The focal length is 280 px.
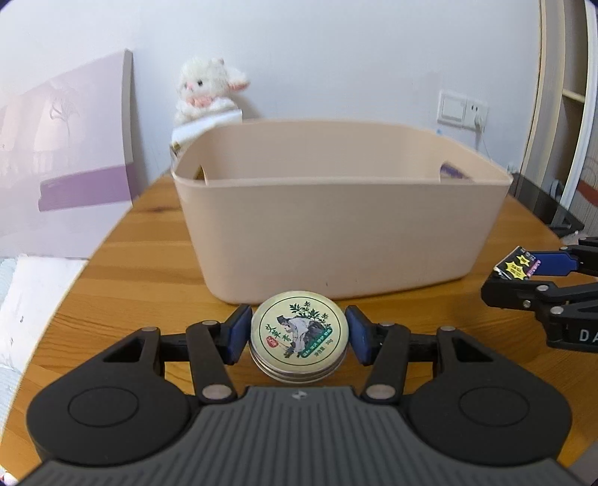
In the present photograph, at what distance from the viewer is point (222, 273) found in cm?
20.5

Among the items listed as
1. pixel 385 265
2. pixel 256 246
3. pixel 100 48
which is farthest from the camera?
pixel 100 48

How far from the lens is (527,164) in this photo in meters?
0.689

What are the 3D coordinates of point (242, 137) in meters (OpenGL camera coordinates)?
(-0.071, 0.132, -0.323)

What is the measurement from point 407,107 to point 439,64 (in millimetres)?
161

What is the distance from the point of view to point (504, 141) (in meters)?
0.663

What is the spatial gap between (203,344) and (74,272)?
2.705 ft

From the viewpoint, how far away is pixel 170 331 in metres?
0.210

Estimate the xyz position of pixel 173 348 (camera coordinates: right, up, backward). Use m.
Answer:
(-0.048, -0.040, -0.093)

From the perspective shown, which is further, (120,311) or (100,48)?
(100,48)

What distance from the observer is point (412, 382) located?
0.175 meters

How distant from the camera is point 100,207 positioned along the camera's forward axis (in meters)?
0.596

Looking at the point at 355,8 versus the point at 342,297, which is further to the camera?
the point at 355,8

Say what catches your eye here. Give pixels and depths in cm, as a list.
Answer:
- round tin [299, 337]: 13.1 cm
- big beige tub [336, 224]: 17.9 cm

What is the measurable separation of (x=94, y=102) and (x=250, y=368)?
2.339ft

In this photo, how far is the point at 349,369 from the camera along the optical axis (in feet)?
0.616

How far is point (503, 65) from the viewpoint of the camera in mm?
523

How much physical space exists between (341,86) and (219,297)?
1.907 ft
